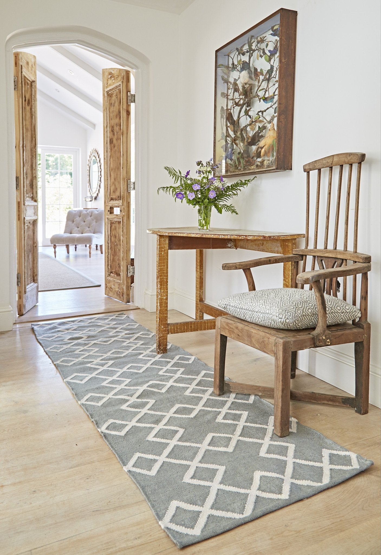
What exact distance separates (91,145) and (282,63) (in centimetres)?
763

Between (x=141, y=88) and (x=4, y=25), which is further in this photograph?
(x=141, y=88)

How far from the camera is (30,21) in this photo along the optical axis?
337 cm

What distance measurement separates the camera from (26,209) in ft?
12.7

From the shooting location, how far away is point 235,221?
130 inches

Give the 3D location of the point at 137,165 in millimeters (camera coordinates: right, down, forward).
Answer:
(-469, -996, 4000)

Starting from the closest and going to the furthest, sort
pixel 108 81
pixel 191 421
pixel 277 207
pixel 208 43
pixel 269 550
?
pixel 269 550 → pixel 191 421 → pixel 277 207 → pixel 208 43 → pixel 108 81

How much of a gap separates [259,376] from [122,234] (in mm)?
2329

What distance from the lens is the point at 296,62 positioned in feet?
8.43

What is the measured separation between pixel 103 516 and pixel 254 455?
596 millimetres

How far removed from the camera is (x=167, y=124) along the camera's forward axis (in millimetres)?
3996

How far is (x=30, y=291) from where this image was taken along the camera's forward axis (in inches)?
159

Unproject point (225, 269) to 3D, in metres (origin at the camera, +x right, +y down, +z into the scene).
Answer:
(0.18, -0.04, 2.27)

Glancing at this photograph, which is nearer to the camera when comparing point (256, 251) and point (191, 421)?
point (191, 421)

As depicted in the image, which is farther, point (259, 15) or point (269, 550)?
point (259, 15)

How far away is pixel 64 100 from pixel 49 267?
173 inches

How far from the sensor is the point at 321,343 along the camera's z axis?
1.82 meters

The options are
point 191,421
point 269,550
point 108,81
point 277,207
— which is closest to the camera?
point 269,550

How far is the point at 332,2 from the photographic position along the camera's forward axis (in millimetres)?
2299

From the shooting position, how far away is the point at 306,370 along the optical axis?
261 cm

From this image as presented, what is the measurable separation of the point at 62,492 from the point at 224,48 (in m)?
2.97

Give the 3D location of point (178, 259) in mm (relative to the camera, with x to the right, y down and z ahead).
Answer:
(-110, -169, 4180)

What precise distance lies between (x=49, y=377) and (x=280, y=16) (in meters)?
2.40
